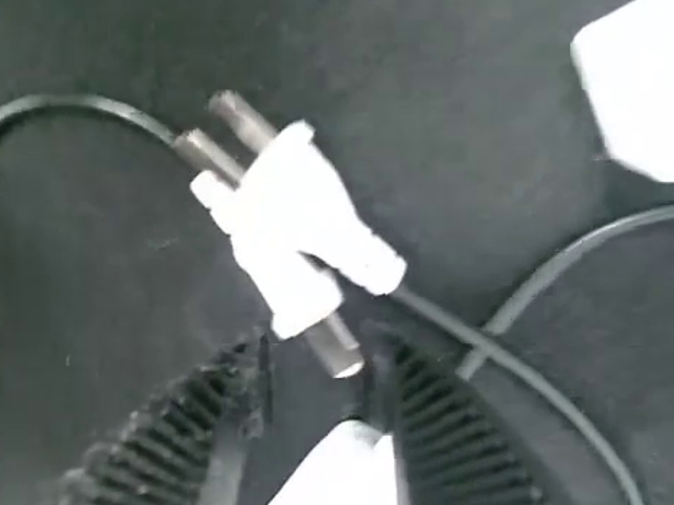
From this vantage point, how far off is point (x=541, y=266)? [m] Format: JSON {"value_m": 0.156}
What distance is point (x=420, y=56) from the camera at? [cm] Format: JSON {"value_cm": 13.6}
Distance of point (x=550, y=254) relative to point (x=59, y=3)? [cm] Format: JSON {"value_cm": 11.9}
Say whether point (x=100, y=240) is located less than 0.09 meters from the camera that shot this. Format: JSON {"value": false}
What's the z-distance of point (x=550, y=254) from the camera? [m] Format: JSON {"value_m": 0.154}
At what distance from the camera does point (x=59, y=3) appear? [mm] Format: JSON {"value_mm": 131}
